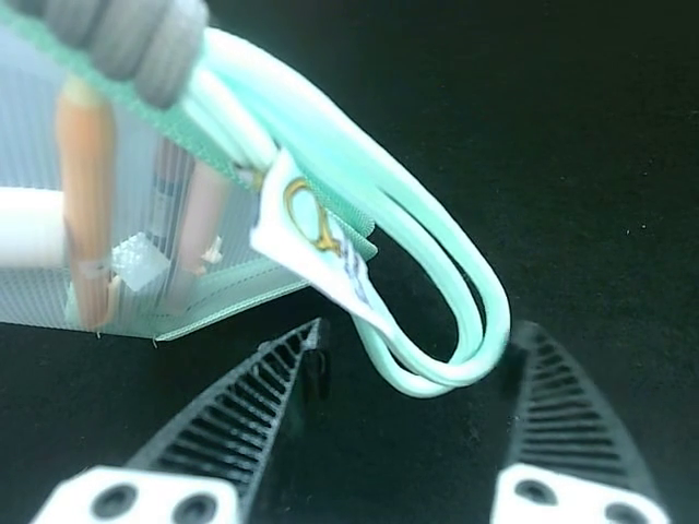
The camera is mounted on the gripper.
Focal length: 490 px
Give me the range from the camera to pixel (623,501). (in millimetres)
About 73 mm.
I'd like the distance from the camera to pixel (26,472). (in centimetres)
About 23.6 cm.
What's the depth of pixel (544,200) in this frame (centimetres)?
About 24.0 cm.
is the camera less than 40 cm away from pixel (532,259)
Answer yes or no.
Yes.
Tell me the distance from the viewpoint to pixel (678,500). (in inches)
About 6.1 in.
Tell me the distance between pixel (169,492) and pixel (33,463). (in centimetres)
About 21.5 cm.
